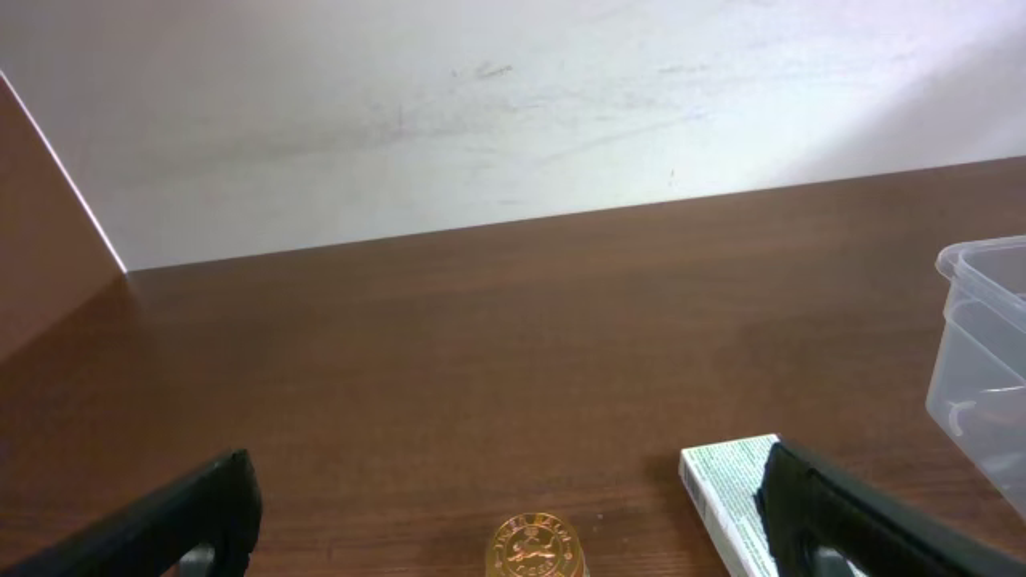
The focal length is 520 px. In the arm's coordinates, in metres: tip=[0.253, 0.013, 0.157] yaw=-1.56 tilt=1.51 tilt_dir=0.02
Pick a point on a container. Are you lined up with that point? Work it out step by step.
Container: pixel (978, 385)
Where the gripper would land if it went straight down: below the image
Gap right in the image: about 0.213 m
Gap up in the image: about 0.132 m
Image right, in the arm's axes = (cos(yaw), sin(yaw)) = (cos(-1.56), sin(-1.56)) = (0.011, -1.000)
Image up, in the arm's axes = (-sin(yaw), cos(yaw)) = (1.000, 0.011)
Move = gap right * image right + gap up * image up = 0.213 * (0.011, -1.000) + 0.132 * (1.000, 0.011) = (0.134, -0.212) m
New position = tip + move = (0.253, 0.013) + (0.134, -0.212) = (0.387, -0.199) m
Length of the move = sqrt(0.134^2 + (-0.212)^2) = 0.251 m
Lined up (within 0.02 m)? 0.251 >= 0.02, so no
